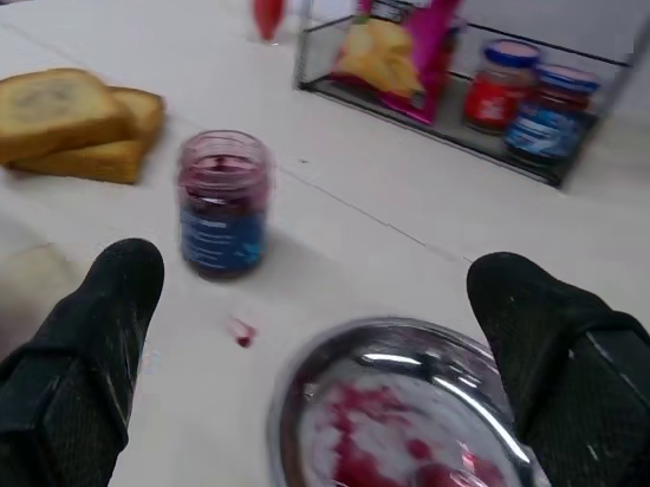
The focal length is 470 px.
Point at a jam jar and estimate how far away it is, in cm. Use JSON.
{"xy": [225, 183], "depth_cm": 25.3}
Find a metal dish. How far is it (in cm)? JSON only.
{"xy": [446, 365], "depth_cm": 24.5}
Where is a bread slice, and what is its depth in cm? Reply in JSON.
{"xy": [41, 112], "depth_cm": 36.5}
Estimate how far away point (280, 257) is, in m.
0.319
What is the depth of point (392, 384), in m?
0.242
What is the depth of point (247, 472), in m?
0.208
